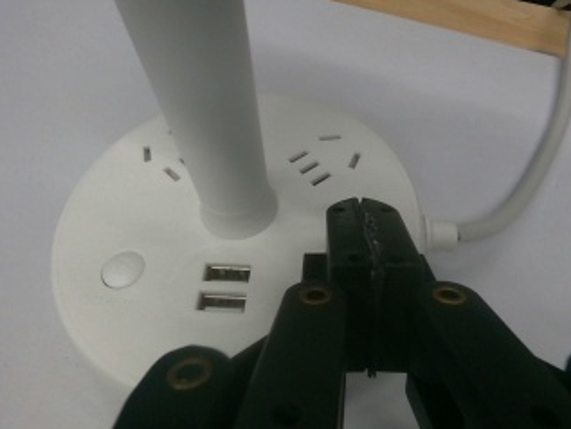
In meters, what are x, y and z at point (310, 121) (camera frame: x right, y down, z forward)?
(0.010, -0.035, 0.147)

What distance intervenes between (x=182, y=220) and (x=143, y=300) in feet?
0.087

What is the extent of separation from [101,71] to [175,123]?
162mm

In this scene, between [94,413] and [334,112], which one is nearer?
[94,413]

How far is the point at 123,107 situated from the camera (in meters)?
0.203

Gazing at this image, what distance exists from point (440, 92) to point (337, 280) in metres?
0.158

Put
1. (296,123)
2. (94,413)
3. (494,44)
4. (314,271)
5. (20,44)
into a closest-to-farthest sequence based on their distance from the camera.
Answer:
(314,271) < (94,413) < (296,123) < (494,44) < (20,44)

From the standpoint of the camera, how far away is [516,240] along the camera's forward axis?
0.145 meters

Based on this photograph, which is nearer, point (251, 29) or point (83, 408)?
point (83, 408)

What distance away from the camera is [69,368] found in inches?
5.18

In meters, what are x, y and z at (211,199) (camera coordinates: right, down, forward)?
(-0.020, -0.004, 0.110)

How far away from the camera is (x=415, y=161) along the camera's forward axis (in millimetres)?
172

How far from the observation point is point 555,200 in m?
0.154

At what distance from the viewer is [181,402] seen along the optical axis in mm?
54

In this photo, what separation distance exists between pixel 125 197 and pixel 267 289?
5.8 cm

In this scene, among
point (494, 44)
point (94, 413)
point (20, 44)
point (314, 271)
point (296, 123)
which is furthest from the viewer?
point (20, 44)

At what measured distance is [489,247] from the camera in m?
0.144

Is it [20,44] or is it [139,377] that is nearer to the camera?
[139,377]

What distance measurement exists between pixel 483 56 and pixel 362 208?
0.554 ft

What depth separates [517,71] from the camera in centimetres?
20.4

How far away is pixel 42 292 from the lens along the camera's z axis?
0.148m

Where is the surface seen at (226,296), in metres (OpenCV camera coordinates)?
(-0.016, 0.023, 0.109)

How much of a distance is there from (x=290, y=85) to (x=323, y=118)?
0.066 metres
